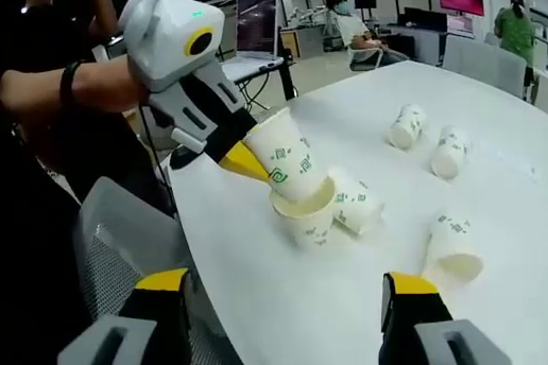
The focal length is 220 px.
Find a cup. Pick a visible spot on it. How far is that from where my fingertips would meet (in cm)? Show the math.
Where the fingertips would meet: pixel (303, 257), depth ≈ 12.8 cm
Cup: pixel (276, 140), depth ≈ 19.7 cm
Forward = object depth - fingertip depth = 19.7 - 12.8 = 6.9 cm
Right of the fingertips ≈ -1.9 cm
Down from the fingertips ≈ -7.8 cm
Distance = √(forward² + right² + down²) = √(6.9² + (-1.9)² + (-7.8)²) = 10.6 cm
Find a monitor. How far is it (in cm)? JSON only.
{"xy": [257, 4], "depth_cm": 54.6}
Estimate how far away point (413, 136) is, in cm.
37.6
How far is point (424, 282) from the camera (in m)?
0.080
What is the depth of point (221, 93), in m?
0.200
